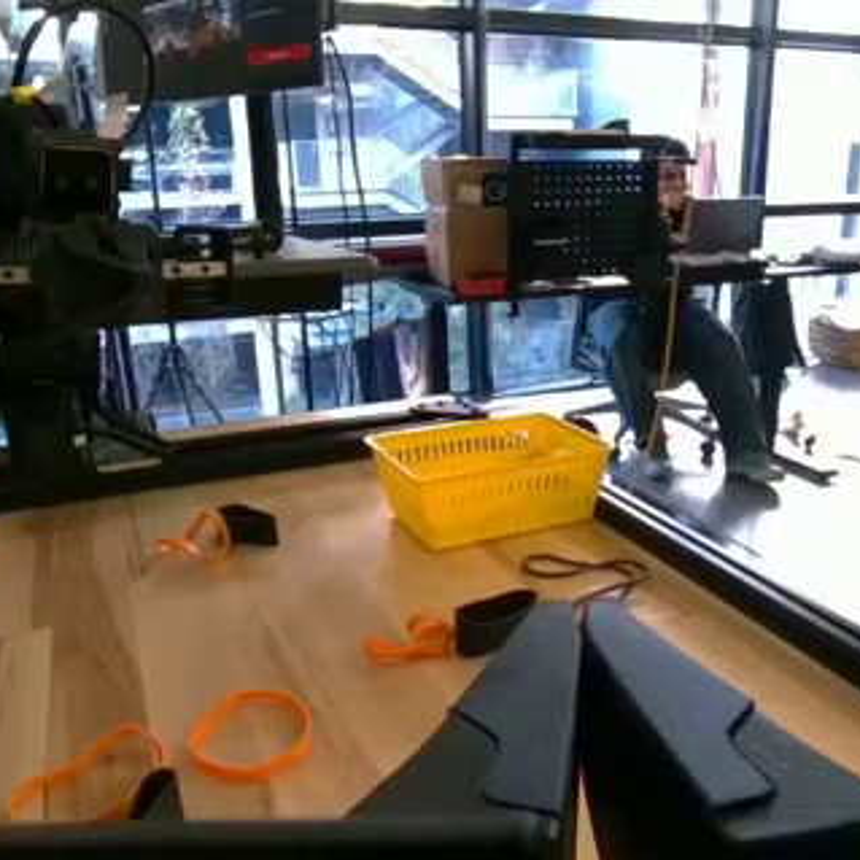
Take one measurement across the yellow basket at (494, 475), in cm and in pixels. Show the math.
Real span ≈ 15.3 cm
Edges: (389, 495), (605, 462)
Apparent span = √((605 - 389)² + (495 - 462)²) = 219 px
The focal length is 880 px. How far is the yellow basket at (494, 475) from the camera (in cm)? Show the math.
Distance from the camera = focal length × real span / apparent span = 880 × 15.3 / 219 = 61.5 cm
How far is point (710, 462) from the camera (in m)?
3.37
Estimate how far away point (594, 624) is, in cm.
9.5
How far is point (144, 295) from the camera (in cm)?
50.1
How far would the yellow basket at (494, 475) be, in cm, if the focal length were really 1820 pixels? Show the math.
Distance from the camera = focal length × real span / apparent span = 1820 × 15.3 / 219 = 127.2 cm
